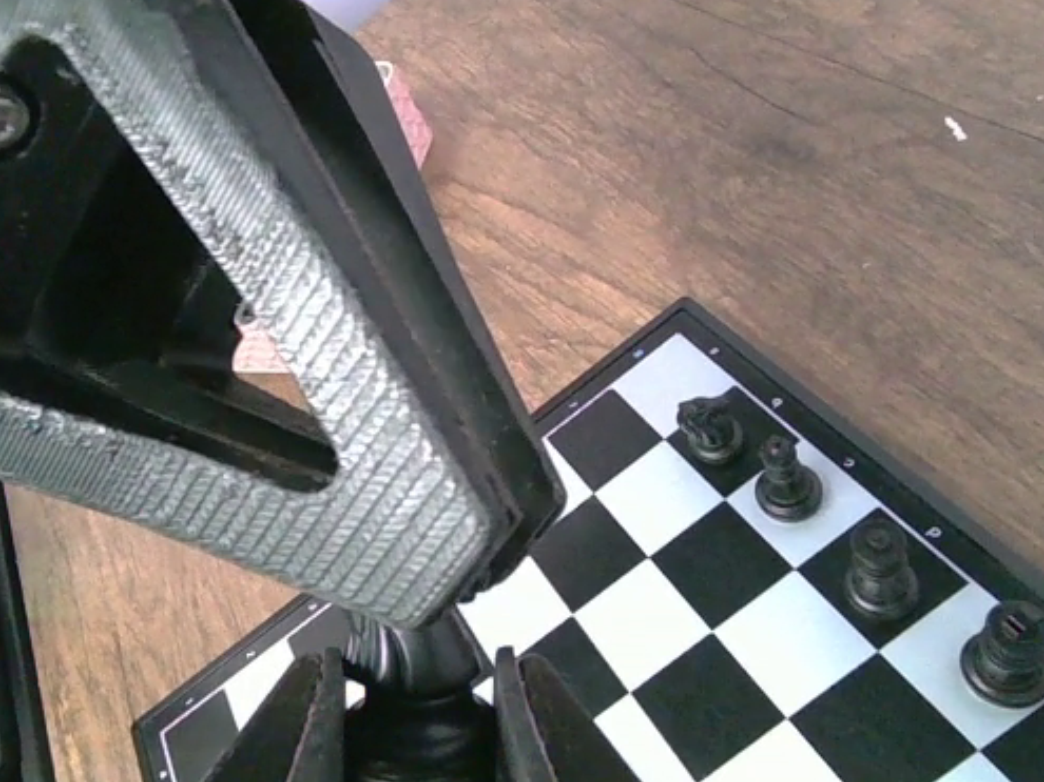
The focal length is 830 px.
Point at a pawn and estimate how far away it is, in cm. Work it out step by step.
Pixel: (880, 580)
Opposite edges: (863, 523), (891, 621)
Size in the image = sqrt((891 - 863)**2 + (621 - 523)**2) = 102 px
Actual size ~ 2.9 cm
Depth = focal length * actual size / size in the image = 830 * 2.9 / 102 = 23.6 cm
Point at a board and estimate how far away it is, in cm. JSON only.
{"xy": [815, 738], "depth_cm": 22.5}
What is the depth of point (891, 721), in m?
0.22
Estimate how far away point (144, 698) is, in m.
0.36
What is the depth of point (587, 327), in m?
0.35
